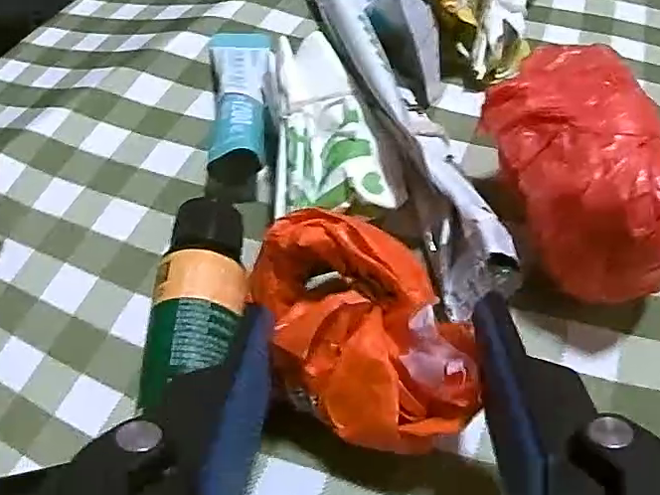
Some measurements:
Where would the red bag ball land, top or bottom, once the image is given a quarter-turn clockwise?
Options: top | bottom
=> bottom
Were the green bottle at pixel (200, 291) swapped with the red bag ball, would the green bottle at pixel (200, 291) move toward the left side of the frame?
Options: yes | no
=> no
